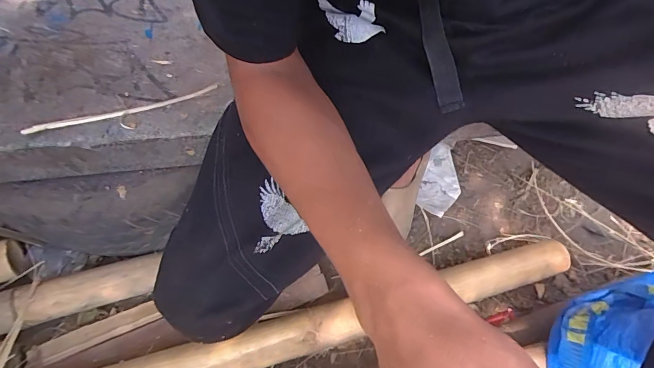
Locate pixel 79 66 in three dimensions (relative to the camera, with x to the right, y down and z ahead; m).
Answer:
(-0.325, -0.154, 0.499)

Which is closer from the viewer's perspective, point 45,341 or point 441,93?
point 441,93

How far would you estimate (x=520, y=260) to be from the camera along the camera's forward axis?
652mm

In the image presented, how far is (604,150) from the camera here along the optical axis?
1.255 feet

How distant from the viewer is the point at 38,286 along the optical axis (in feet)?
1.898

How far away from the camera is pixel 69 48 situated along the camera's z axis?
1.680 feet

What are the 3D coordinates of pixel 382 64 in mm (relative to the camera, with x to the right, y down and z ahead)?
(61, -131, 416)

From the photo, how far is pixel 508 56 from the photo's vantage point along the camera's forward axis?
38.2cm

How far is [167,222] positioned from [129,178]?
0.276 ft

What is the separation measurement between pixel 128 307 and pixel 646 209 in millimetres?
709

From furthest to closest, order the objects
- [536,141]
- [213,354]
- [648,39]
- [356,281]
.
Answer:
[213,354] > [536,141] > [648,39] > [356,281]

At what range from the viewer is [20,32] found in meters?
0.499

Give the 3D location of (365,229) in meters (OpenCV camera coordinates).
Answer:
(0.021, 0.025, 0.213)

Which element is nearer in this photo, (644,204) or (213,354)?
(644,204)

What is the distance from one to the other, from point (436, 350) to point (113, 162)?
1.530 ft

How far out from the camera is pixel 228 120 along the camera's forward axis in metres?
0.418

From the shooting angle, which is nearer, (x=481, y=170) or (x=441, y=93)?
(x=441, y=93)

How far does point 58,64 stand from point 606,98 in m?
0.617

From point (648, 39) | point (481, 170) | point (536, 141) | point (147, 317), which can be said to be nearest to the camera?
point (648, 39)

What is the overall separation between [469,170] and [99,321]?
2.408 ft

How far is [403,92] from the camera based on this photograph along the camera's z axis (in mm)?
418

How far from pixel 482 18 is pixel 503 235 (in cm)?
49.8

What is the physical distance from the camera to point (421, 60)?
1.332ft
